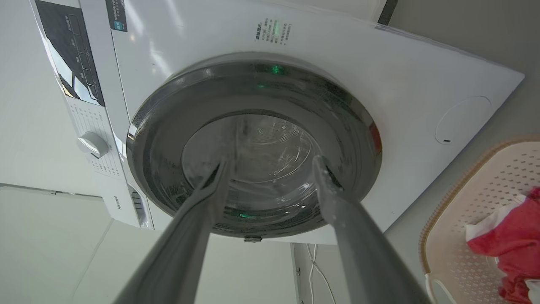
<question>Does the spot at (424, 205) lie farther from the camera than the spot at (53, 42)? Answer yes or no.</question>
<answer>Yes</answer>
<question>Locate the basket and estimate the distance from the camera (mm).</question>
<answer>(494, 177), 338 millimeters</answer>
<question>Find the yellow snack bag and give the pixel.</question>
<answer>I can't see the yellow snack bag here.</answer>
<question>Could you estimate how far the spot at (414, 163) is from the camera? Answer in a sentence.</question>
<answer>The spot at (414, 163) lies at roughly 494 millimeters from the camera.</answer>
